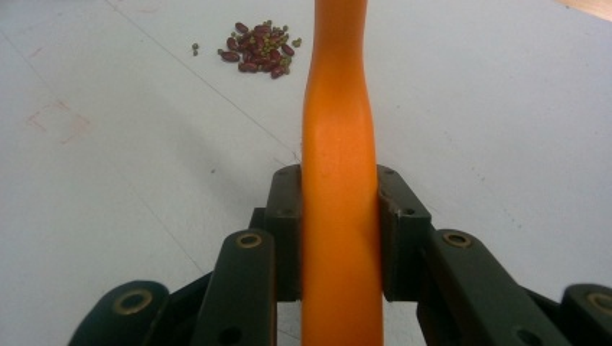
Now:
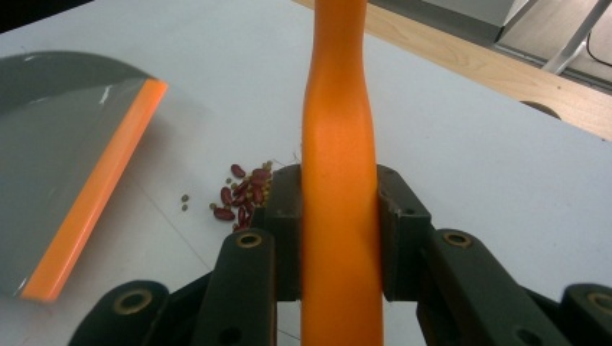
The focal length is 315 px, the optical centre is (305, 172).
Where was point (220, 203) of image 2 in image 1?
[226, 49]
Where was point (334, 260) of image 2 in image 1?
moved
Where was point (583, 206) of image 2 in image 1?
[541, 52]
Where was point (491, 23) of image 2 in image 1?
out of view
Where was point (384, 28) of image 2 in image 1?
out of view
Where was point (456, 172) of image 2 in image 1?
[434, 28]
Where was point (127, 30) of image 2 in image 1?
out of view
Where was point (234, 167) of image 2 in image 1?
[238, 25]
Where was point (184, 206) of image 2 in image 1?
[194, 52]
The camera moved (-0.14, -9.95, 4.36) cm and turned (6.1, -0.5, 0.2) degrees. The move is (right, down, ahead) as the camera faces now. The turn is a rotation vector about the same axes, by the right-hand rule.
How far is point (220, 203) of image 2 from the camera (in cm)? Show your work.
Match in image 1: (226, 49)
Lens distortion: small
Without the rotation = (226, 49) rotated by (-6.1, 0.5, -0.2) degrees = (231, 87)
Shift in y = 87 - 203 = -116 px
Pixels from centre = 87 - 172 = -85 px
Depth = (focal length × move down - pixels from centre × move ahead) / shift = (315 × (-9.95) - (-85) × 4.36) / (-116) = (-3134.25 - (-370.6)) / (-116) = -2763.65 / (-116) = 23.8 cm
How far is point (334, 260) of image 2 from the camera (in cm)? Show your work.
Match in image 1: it moved, so can't triangulate
Estimated depth ≈ 8.2 cm
